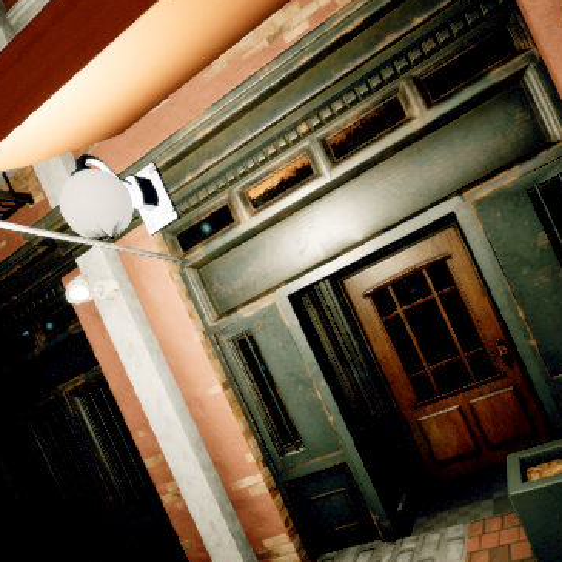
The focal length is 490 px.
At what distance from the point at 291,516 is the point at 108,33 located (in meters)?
3.52

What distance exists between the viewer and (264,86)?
3.44m

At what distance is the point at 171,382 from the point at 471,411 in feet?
8.81

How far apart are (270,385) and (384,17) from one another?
2.67m

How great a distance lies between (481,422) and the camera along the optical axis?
428 centimetres

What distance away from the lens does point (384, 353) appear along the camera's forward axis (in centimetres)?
463

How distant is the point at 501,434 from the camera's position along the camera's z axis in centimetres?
421

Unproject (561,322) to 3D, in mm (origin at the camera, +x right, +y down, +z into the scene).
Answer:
(1802, 278, 3048)

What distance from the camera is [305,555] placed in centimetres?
378

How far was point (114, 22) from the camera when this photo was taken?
5.53 ft

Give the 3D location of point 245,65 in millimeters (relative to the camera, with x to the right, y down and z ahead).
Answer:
(-235, -1480, 3689)

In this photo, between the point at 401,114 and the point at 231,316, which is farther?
the point at 231,316

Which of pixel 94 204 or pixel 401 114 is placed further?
pixel 401 114

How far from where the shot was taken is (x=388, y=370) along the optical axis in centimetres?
461

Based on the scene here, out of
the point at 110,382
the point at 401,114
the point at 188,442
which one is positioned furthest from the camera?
the point at 110,382

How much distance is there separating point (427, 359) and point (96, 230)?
3.27 m

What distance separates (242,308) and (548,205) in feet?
7.52

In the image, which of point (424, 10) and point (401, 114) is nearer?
point (424, 10)

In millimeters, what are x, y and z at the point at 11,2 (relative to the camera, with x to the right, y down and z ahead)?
(-2211, -2258, 4539)

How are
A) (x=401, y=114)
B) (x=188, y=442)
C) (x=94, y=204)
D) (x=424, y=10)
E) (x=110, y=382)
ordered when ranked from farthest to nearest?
1. (x=110, y=382)
2. (x=188, y=442)
3. (x=401, y=114)
4. (x=424, y=10)
5. (x=94, y=204)

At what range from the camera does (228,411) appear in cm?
389

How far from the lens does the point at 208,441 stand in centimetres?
398

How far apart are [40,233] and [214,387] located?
5.61 feet
